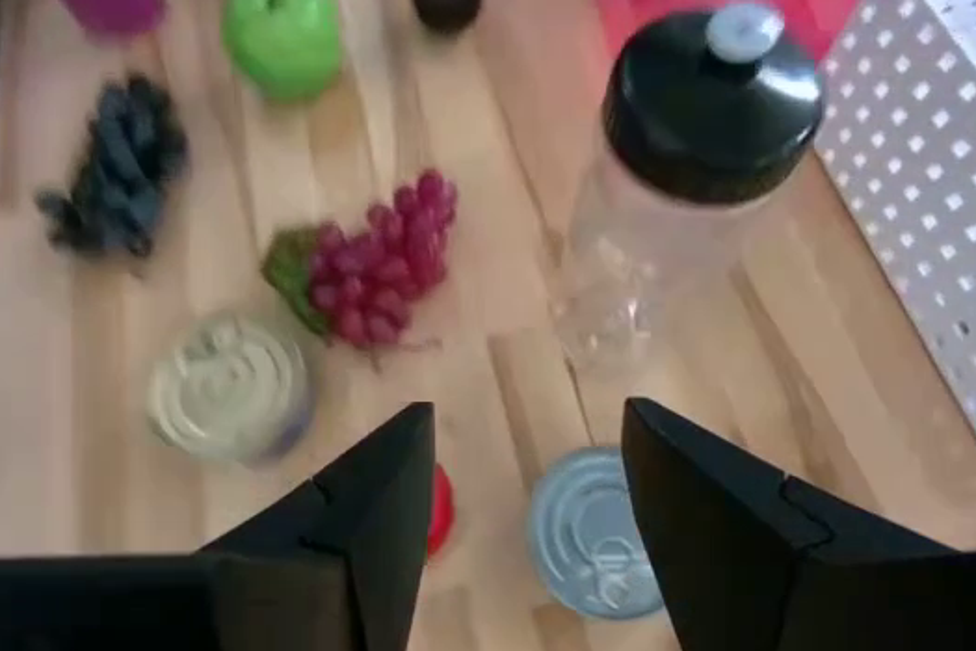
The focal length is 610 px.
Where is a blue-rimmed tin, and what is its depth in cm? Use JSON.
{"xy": [590, 542], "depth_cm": 29.8}
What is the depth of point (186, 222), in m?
0.412
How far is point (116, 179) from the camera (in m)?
0.383
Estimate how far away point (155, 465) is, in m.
0.350
